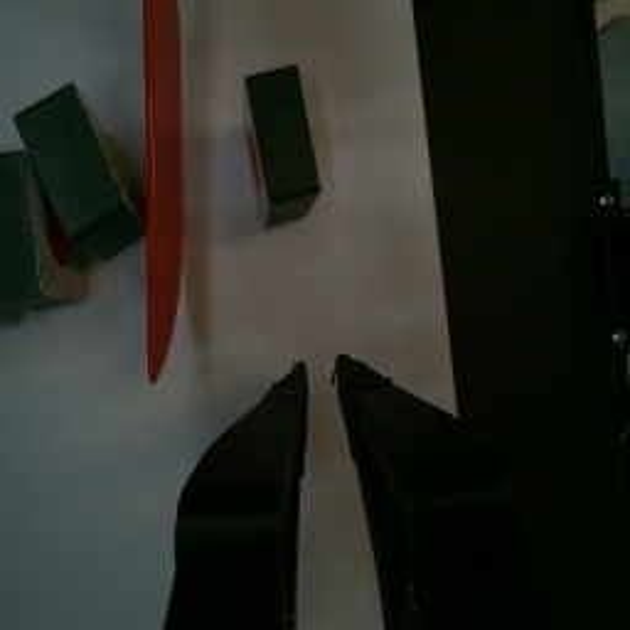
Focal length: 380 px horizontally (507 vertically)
Question: Camera distance of the spot at pixel (490,40)? A rough figure will do. Say it as you would aloud.
Answer: one hundred seventy-four millimetres

Question: Check whether the distance from the camera to the red knife near (161,198) exceeds 49 millimetres. Reply YES or NO.
Answer: YES

Question: What distance separates the spot at pixel (178,407) from the camera? A rough figure will do. Say it as you would aloud.
Answer: one hundred fifty-five millimetres

Question: From the camera, how far is the spot at pixel (257,82)? A rough figure will do. Say it as you would aloud.
Answer: one hundred twenty-eight millimetres

Question: Looking at this photo, what's the depth of the spot at pixel (513,458)? A rough figure will do. Say it as you would aloud.
Answer: one hundred seventy-seven millimetres

Question: What's the z-distance of the spot at pixel (326,554) from the camera? A rough figure will do. Say it as you would aloud.
Answer: one hundred sixty-four millimetres

Question: What's the camera depth reading for the spot at pixel (439,230)? A rough figure will do. Say it as you would aloud.
Answer: one hundred seventy-one millimetres

Question: From the camera, how far is the spot at pixel (99,441)? A rough figure will do. Say it as you would aloud.
Answer: one hundred fifty-one millimetres

